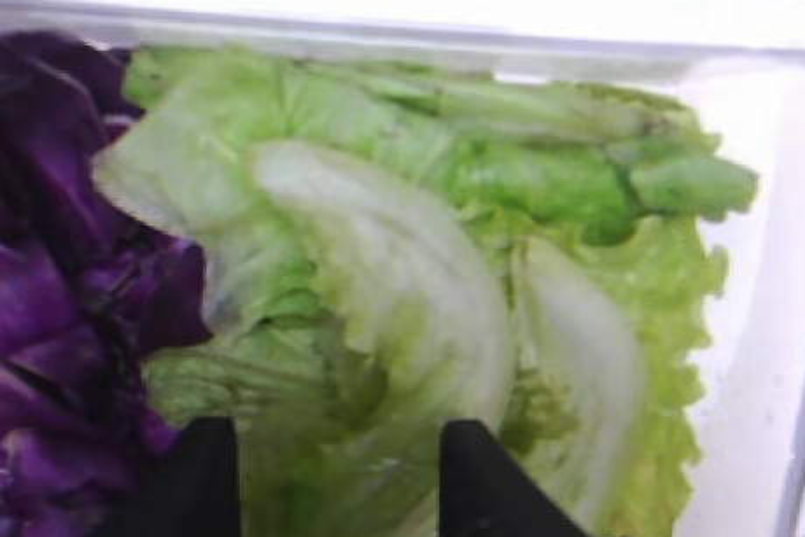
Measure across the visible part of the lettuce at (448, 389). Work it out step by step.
Physical size ≈ 8.6 cm
Endpoints: (151, 362), (689, 412)
Size in pixels = sqrt((689 - 151)^2 + (412 - 362)^2) = 540 px
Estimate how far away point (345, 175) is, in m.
0.12
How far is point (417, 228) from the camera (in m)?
0.12
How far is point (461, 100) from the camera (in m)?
0.12
